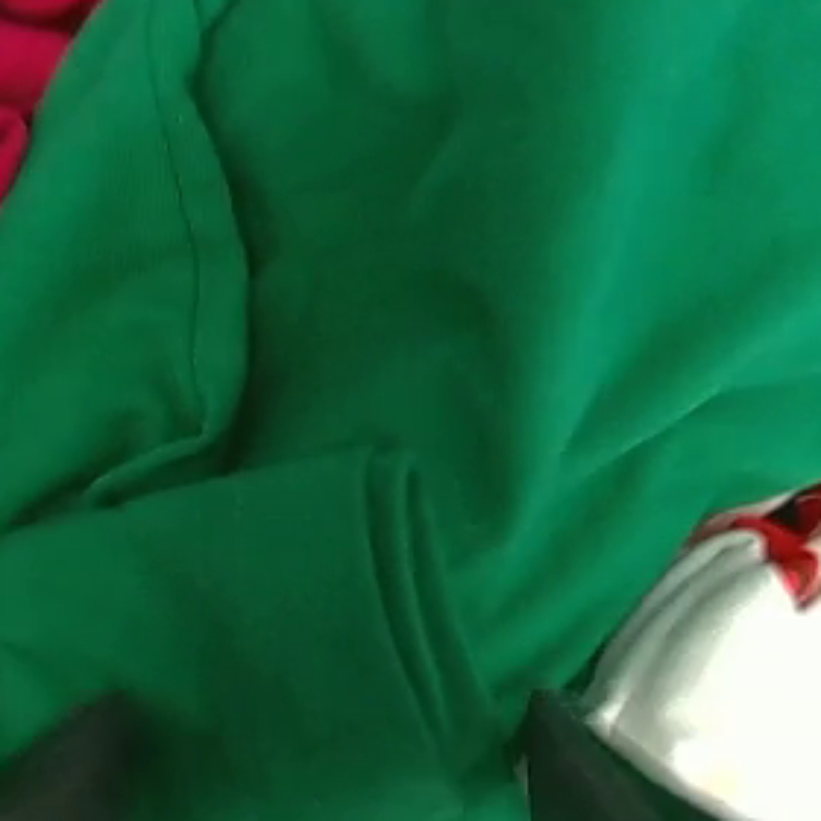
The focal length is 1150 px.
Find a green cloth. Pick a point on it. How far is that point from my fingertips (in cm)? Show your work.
Where the fingertips would meet: pixel (317, 720), depth ≈ 14.9 cm
Green cloth: pixel (441, 256), depth ≈ 13.4 cm
Forward = object depth − fingertip depth = 13.4 − 14.9 = -1.5 cm
Right of the fingertips ≈ 1.5 cm
Down from the fingertips ≈ -5.6 cm
Total distance = √(forward² + right² + down²) = √((-1.5)² + 1.5² + (-5.6)²) = 6.0 cm
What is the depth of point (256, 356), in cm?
15.1
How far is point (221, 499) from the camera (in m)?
0.136
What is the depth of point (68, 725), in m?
0.129
